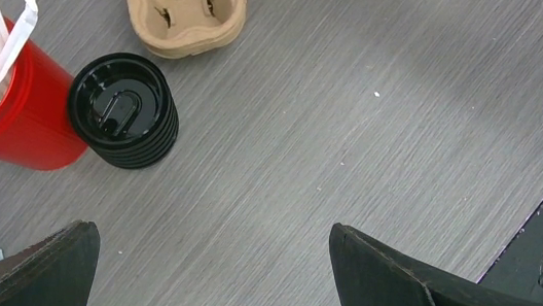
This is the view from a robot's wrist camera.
**Question:** sideways offset the black lid vs gripper
1. left 8.5 centimeters
2. right 8.5 centimeters
**Answer:** 1. left 8.5 centimeters

**Question:** How far in front of the tool tip does the black lid sit along the gripper's axis, ignoring sideways offset?
1. 37.6 centimeters
2. 5.8 centimeters
3. 10.8 centimeters
4. 20.1 centimeters
**Answer:** 4. 20.1 centimeters

